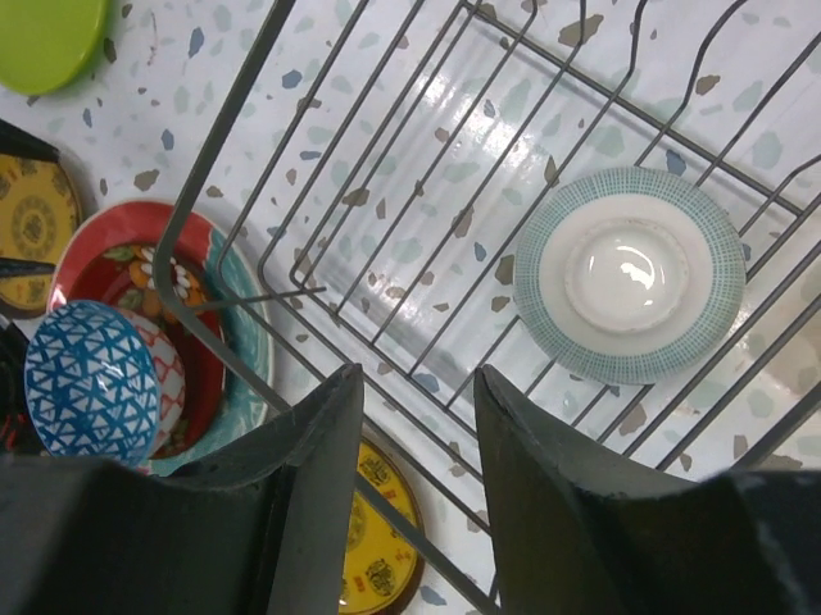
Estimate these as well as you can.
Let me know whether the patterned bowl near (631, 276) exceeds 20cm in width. no
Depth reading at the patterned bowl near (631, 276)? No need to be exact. About 21cm.
